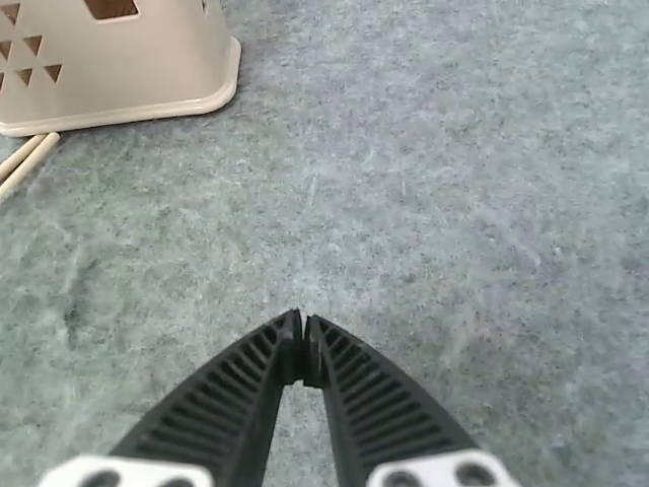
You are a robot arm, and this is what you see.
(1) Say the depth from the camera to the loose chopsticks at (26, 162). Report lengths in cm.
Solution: Around 24 centimeters
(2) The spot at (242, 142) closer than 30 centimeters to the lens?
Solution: Yes
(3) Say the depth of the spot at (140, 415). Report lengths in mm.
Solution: Around 175 millimeters
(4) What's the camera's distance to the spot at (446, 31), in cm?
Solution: Around 25 centimeters
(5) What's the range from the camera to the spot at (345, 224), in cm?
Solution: Around 20 centimeters
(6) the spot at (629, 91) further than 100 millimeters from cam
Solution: Yes
